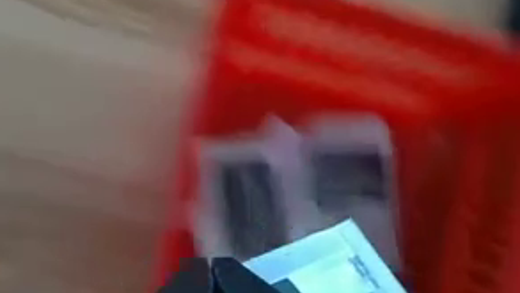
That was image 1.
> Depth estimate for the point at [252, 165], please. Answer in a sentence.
From the viewpoint of this photo, the point at [252, 165] is 20.3 cm away.
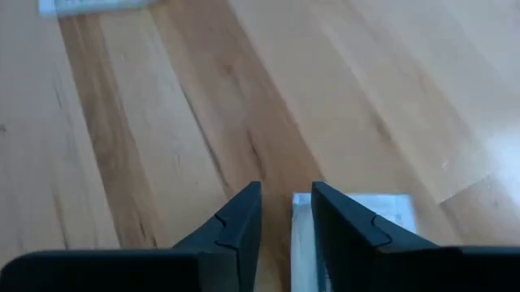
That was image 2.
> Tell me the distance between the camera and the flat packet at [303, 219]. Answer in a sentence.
The range from the camera to the flat packet at [303, 219] is 11.3 cm.
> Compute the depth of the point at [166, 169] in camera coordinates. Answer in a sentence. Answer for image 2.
The image puts the point at [166, 169] at a depth of 11.3 cm.
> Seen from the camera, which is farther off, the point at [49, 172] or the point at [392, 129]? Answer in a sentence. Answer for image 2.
Looking at the point at [49, 172] and the point at [392, 129], the one further back is the point at [392, 129].
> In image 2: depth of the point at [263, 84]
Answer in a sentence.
The depth of the point at [263, 84] is 13.6 cm.
